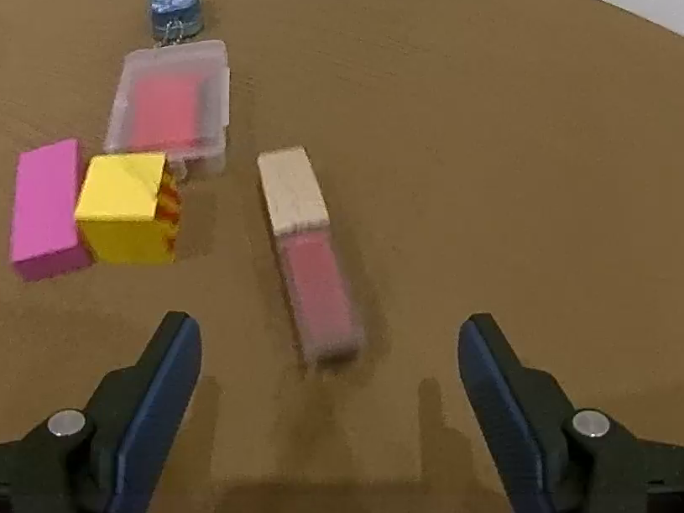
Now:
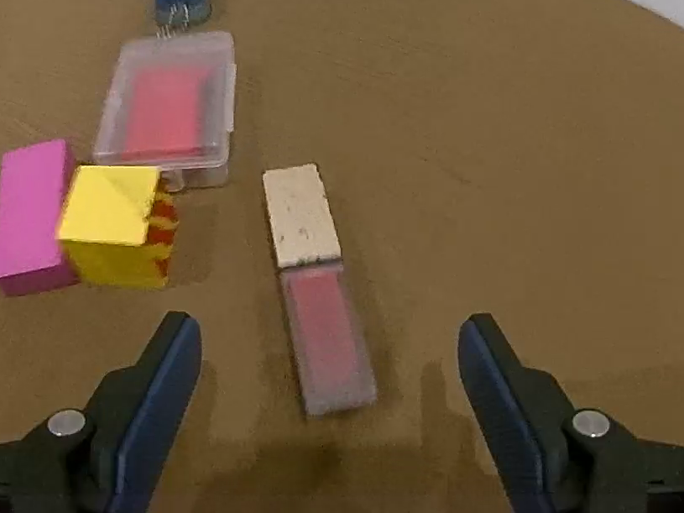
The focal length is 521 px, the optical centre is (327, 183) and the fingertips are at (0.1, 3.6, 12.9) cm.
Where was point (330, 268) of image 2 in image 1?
[321, 234]
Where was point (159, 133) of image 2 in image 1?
[162, 128]
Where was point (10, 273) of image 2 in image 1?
[30, 255]
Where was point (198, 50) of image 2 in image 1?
[194, 58]
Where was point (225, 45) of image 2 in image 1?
[219, 52]
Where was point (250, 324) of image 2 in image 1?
[251, 300]
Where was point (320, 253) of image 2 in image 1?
[311, 220]
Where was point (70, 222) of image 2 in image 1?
[86, 203]
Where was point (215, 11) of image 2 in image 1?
[207, 24]
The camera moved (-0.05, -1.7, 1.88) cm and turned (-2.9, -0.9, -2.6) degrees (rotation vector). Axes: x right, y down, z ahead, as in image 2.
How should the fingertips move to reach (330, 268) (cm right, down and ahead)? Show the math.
Match in image 1: (321, 234)
Lens distortion: small
Without the rotation = (321, 234) rotated by (2.9, 0.9, 2.6) degrees = (327, 207)
Parallax in y = 207 - 268 = -61 px
Pixels from centre = 207 - 183 = 24 px
Depth = (focal length * move down - pixels from centre * move ahead) / parallax = (521 * (-1.7) - 24 * 1.88) / (-61) = (-885.7 - 45.12) / (-61) = -930.82 / (-61) = 15.3 cm
Right of the camera = (x - centre x) * depth / focal length = (330 - 327) * 15.3 / 521 = 0.1 cm
Down from the camera = (y - centre y) * depth / focal length = (268 - 183) * 15.3 / 521 = 2.5 cm
From the fingertips = (right, down, depth) - fingertips = (0.1, 2.5, 15.3) - (0.1, 3.6, 12.9) = (0.0, -1.1, 2.4) cm
Is that point where the fingertips would close? no
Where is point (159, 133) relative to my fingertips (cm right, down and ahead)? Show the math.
Match in image 1: (162, 128)
Lens distortion: small
Without the rotation = (162, 128) rotated by (2.9, 0.9, 2.6) degrees = (173, 94)
Parallax in y = 94 - 133 = -39 px
Pixels from centre = 94 - 183 = -89 px
Depth = (focal length * move down - pixels from centre * move ahead) / parallax = (521 * (-1.7) - (-89) * 1.88) / (-39) = (-885.7 - (-167.32)) / (-39) = -718.38 / (-39) = 18.4 cm
Right of the camera ≈ -6.2 cm
Down from the camera ≈ -1.9 cm
From the fingertips = (right, down, depth) - fingertips = (-6.2, -1.9, 18.4) - (0.1, 3.6, 12.9) = (-6.3, -5.5, 5.5) cm
Is that point where the fingertips would close? no
